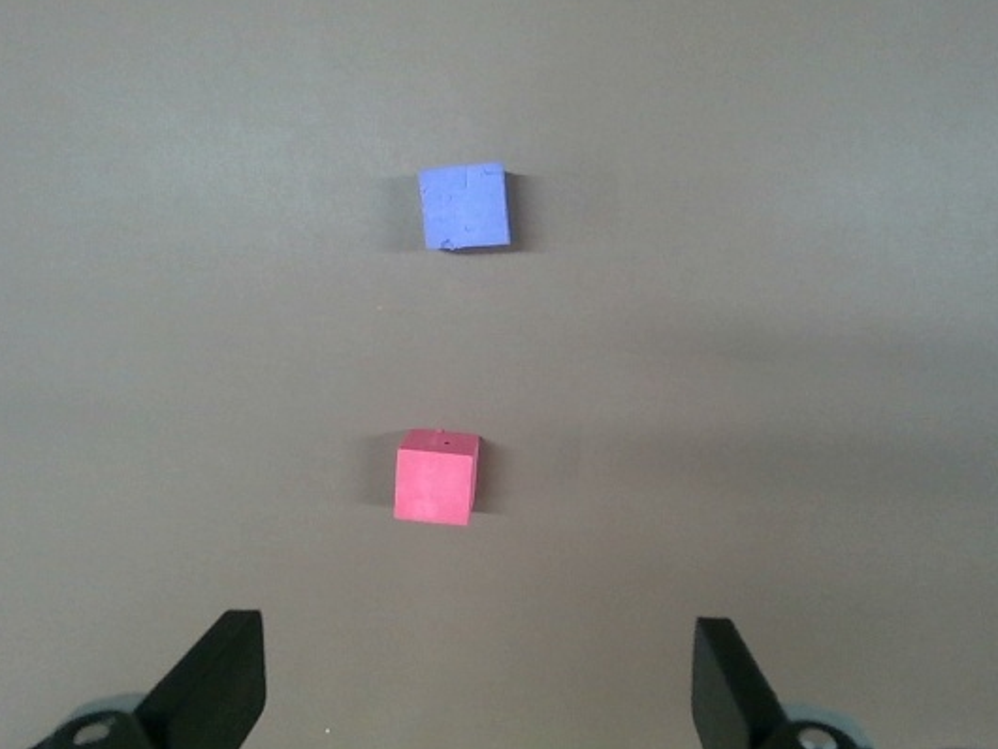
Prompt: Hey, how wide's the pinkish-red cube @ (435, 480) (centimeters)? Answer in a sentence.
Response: A grasp on the pinkish-red cube @ (435, 480) requires a jaw opening of about 6.6 cm.

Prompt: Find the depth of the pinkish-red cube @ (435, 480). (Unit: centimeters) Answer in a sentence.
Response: From the lens, the pinkish-red cube @ (435, 480) is about 57.8 cm away.

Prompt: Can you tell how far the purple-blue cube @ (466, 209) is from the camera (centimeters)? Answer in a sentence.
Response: The distance between the lens and the purple-blue cube @ (466, 209) is 53.7 cm.

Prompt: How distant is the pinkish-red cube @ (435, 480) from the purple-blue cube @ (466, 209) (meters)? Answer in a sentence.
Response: The direct distance between the purple-blue cube @ (466, 209) and the pinkish-red cube @ (435, 480) works out to 0.210 m.

